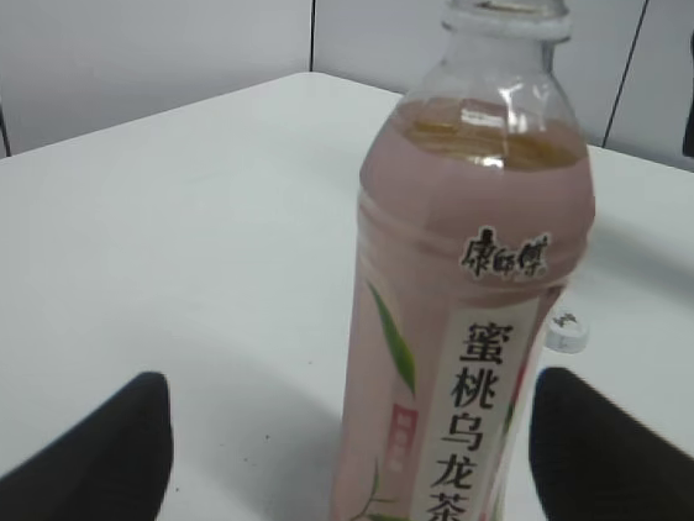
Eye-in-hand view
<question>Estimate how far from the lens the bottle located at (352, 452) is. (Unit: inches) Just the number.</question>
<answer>8</answer>
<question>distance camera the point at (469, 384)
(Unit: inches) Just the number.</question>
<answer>7</answer>
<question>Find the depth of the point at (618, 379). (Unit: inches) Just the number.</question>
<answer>14</answer>
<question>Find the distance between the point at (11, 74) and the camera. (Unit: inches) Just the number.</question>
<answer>24</answer>
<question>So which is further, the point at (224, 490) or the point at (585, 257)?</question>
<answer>point at (585, 257)</answer>
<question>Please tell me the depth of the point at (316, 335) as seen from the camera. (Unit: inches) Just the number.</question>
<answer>14</answer>
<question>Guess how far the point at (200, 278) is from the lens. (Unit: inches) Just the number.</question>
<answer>15</answer>
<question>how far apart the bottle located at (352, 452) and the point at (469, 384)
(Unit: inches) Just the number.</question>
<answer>2</answer>
